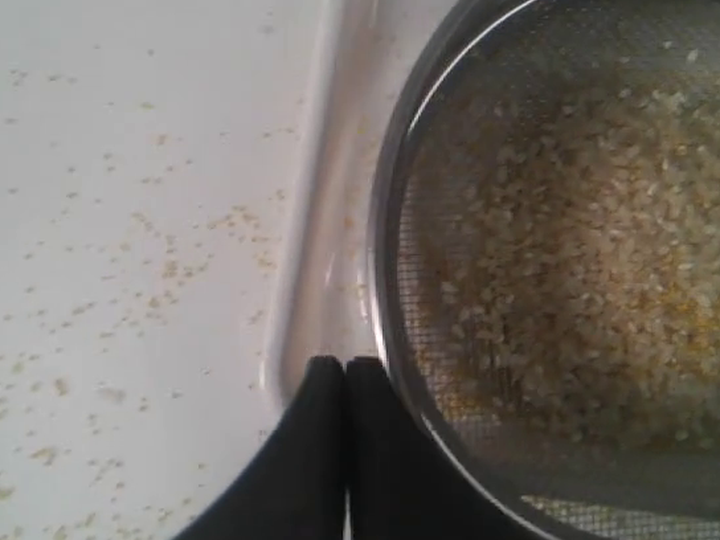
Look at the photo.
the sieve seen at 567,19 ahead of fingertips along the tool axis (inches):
5.0
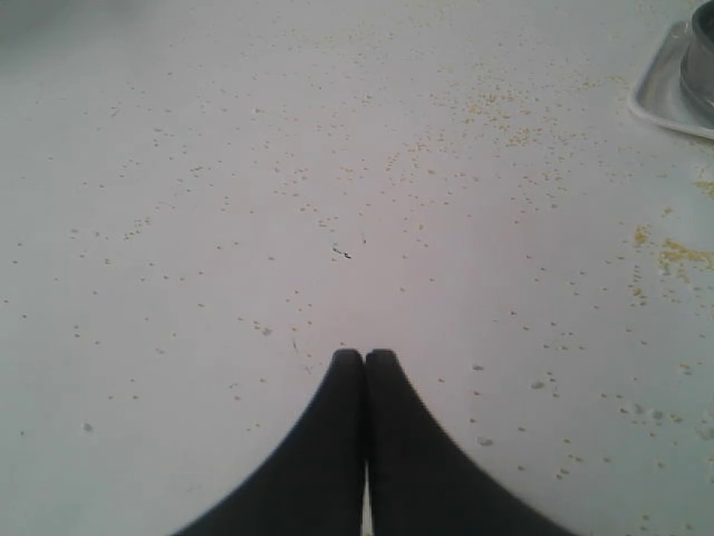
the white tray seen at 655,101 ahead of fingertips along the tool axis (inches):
13.3
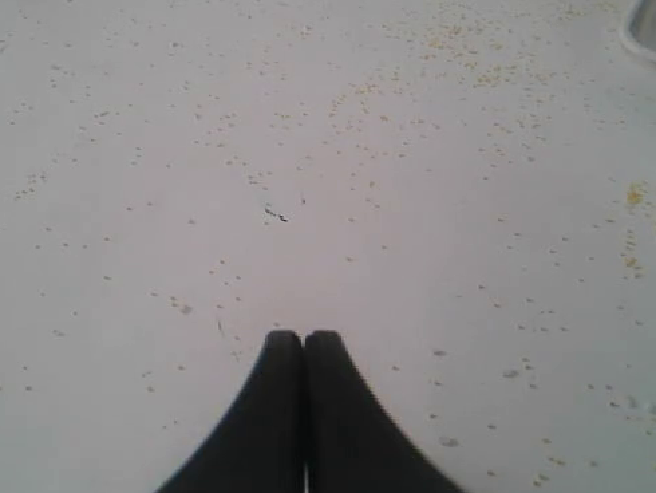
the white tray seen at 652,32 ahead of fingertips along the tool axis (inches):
13.4
